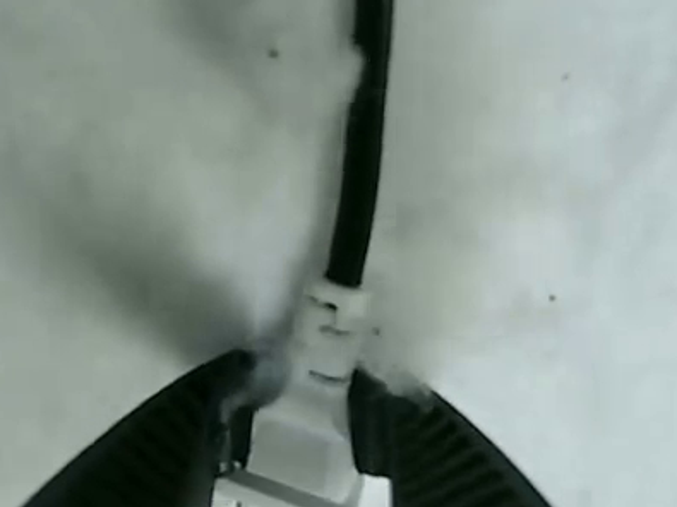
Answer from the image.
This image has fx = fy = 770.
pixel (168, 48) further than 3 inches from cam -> yes
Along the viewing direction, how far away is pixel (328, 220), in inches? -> around 4.0 inches
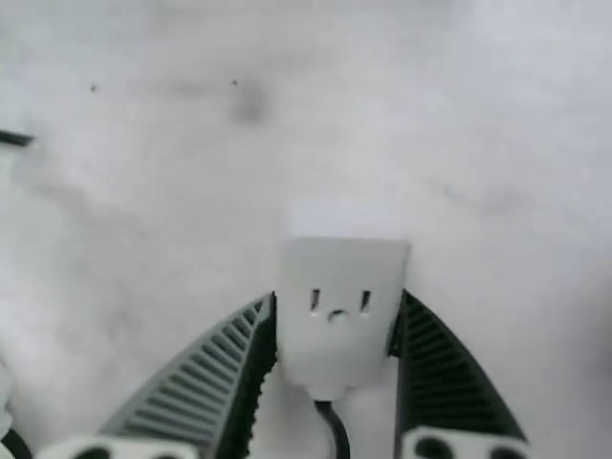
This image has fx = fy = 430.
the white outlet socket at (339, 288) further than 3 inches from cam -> yes
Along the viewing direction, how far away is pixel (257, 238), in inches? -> around 5.2 inches
